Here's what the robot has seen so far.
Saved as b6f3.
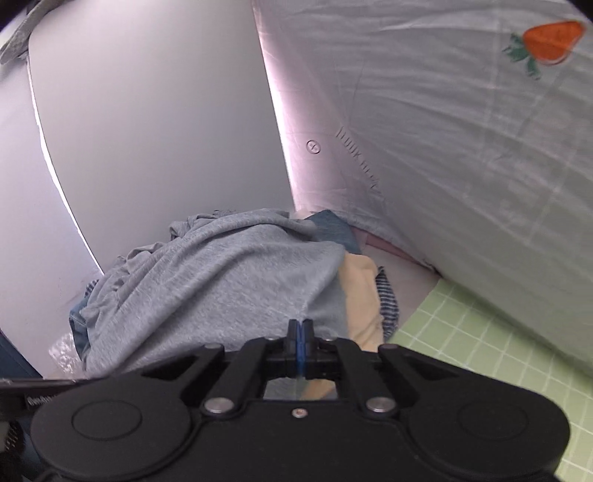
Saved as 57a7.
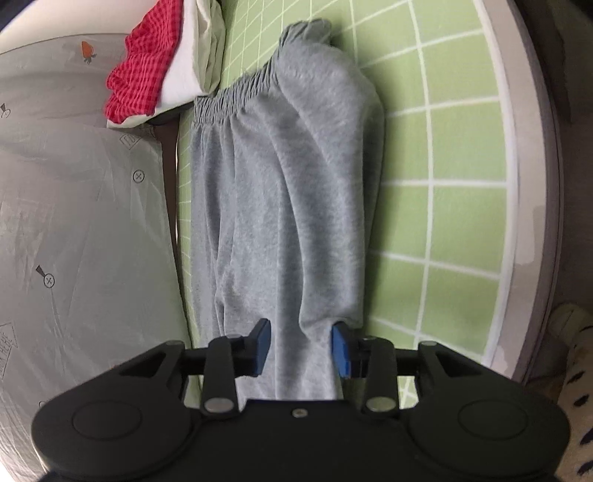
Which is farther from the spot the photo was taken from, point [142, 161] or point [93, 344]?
point [142, 161]
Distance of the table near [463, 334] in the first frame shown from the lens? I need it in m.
about 0.296 m
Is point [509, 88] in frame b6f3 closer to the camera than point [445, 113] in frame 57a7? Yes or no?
no
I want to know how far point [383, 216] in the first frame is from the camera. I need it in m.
about 0.442 m
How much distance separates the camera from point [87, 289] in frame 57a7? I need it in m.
about 0.430 m
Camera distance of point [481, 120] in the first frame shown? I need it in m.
about 0.164 m
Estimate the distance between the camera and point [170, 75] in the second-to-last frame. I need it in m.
about 0.314 m
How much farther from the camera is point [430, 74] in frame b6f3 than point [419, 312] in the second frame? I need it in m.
0.049 m
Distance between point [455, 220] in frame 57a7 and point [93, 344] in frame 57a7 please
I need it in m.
about 0.629 m
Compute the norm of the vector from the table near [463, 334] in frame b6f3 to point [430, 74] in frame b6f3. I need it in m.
about 0.296 m
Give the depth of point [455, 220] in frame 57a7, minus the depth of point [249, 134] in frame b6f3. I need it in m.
-0.325 m
